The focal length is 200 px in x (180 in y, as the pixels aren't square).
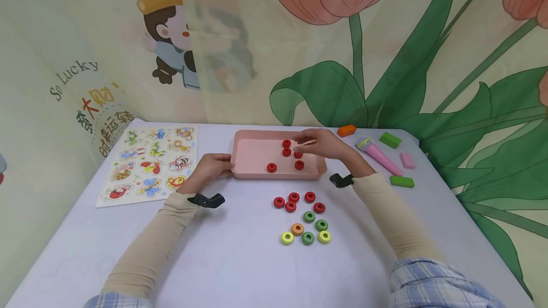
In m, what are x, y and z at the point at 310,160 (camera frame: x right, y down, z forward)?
(0.108, 0.022, 0.624)

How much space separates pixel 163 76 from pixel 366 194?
619 millimetres

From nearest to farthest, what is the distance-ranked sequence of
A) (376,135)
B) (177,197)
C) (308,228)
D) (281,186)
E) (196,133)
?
(177,197)
(308,228)
(281,186)
(196,133)
(376,135)

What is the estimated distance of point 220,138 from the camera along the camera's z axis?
2.121 feet

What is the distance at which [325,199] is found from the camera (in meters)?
0.540

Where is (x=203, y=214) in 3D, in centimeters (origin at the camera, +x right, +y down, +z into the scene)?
(-17.3, 16.0, 48.7)

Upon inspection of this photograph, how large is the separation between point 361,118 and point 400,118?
154 mm

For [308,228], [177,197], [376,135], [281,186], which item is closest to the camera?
[177,197]

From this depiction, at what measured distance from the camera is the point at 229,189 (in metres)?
0.538

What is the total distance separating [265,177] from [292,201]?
0.374ft

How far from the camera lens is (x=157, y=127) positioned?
0.669 meters

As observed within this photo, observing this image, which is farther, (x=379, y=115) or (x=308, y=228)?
(x=379, y=115)

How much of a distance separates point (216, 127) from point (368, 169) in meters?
0.494

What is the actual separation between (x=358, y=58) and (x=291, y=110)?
25.4 cm

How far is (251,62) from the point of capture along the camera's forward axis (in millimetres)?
543

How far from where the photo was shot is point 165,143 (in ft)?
2.029

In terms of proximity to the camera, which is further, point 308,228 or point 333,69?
point 333,69

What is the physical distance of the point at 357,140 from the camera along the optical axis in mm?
705

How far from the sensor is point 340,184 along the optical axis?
0.478 meters

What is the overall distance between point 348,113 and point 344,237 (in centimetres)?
44.6

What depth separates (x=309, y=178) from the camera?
589mm

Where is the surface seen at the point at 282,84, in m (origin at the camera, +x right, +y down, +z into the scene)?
(0.022, -0.234, 0.606)

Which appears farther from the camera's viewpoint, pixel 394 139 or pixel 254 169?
pixel 394 139
